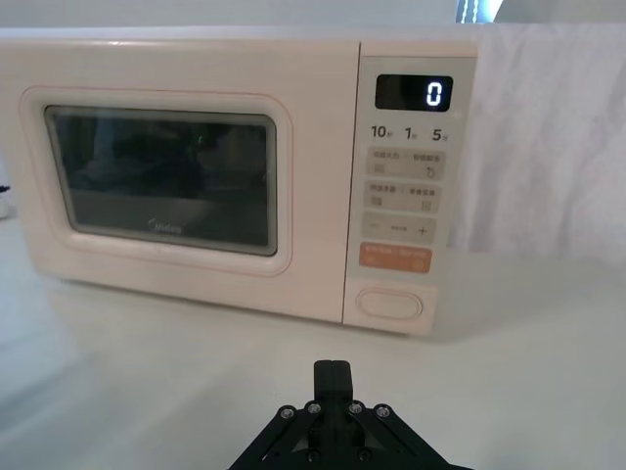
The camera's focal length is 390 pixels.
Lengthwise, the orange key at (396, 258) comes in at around 0.06 metres.
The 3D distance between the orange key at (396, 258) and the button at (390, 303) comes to 0.04 metres.
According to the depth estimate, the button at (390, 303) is 0.34 metres from the camera.
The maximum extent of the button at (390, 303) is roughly 0.06 metres.
